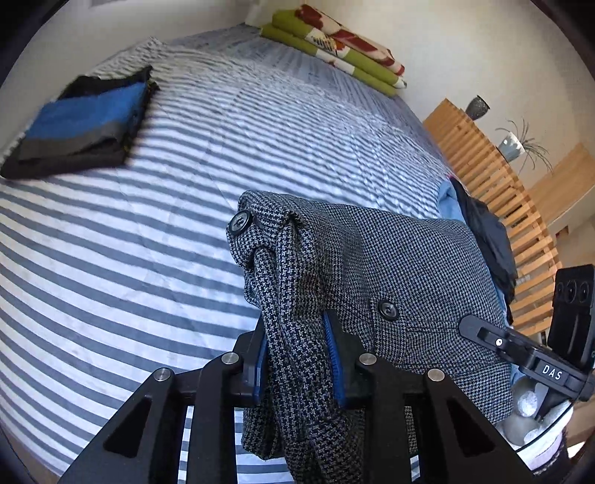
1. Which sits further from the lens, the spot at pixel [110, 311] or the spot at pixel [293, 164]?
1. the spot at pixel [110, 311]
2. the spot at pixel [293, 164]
2.
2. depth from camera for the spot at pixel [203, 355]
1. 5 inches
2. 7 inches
2.
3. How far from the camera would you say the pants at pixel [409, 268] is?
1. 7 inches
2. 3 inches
1.
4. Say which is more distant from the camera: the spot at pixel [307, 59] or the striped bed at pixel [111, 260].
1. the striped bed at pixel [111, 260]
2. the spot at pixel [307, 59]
2.
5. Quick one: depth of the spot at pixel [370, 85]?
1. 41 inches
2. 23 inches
1.
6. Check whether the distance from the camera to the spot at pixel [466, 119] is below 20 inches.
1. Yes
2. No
2.
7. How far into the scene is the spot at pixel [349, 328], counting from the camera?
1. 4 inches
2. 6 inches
2.
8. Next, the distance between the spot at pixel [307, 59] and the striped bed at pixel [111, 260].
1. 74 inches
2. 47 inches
2.
